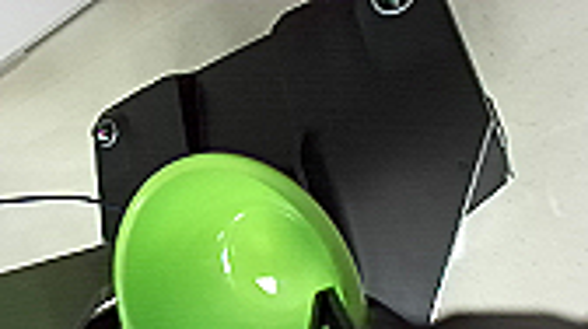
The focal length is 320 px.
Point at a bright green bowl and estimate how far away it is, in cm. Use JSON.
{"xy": [232, 250], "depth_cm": 17.8}
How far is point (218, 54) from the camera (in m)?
0.84
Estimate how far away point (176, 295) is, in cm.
15.9
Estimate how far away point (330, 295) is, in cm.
12.5
